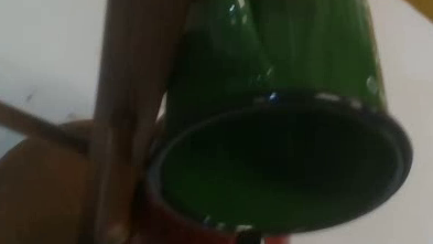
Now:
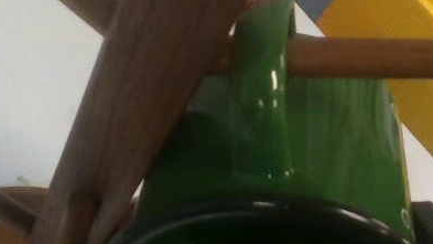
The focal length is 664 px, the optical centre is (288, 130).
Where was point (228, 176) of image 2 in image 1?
[223, 79]
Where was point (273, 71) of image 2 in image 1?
out of view
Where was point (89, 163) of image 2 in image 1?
[120, 88]
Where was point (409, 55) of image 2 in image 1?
out of view
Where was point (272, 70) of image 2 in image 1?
out of view
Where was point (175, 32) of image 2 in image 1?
out of view
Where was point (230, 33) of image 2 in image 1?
out of view
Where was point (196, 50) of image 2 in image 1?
out of view
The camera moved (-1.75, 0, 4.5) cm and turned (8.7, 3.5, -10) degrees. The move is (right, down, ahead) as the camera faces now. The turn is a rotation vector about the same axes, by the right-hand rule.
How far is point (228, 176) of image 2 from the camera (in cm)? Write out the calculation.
Same point in image 1: (223, 79)
Lens distortion: small
With the camera's turn undone = (223, 79) rotated by (-8.7, -3.5, 10) degrees = (183, 165)
Disparity in x = 183 − 228 = -45 px
Pixels from centre = 183 − 288 = -105 px
Depth = (focal length × move right − pixels from centre × move ahead) / disparity = (664 × (-1.75) − (-105) × 4.5) / (-45) = (-1162 − (-472.5)) / (-45) = -689.5 / (-45) = 15.3 cm
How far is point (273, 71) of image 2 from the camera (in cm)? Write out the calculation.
Same point in image 1: out of view, so can't triangulate
Depth by eye ≈ 14.5 cm
